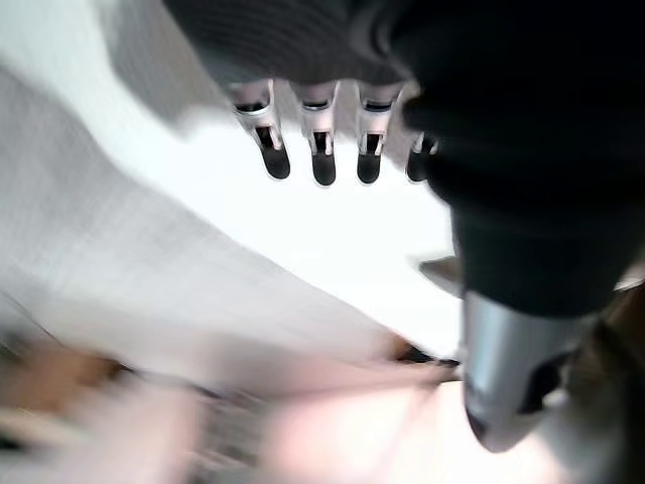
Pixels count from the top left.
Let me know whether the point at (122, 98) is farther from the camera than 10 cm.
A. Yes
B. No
A
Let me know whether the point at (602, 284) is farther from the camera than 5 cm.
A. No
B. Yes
B
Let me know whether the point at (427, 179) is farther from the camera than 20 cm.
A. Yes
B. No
B
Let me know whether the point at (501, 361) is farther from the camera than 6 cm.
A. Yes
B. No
A
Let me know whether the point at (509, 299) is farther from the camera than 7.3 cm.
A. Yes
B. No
A
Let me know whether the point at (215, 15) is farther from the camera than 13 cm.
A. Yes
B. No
B
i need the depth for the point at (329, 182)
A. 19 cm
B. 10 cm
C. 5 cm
A
